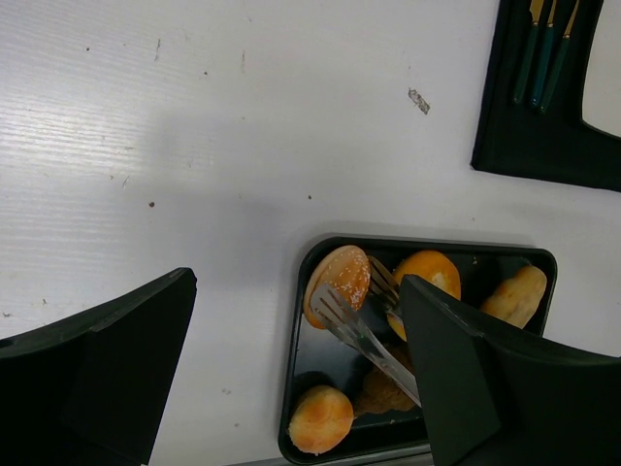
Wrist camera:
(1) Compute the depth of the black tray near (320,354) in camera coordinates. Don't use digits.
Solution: Thirty-nine centimetres
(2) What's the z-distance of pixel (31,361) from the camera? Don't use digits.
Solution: Six centimetres
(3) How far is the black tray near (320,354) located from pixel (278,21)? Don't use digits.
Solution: Thirty-one centimetres
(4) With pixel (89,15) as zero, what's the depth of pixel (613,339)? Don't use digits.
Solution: Thirty-two centimetres
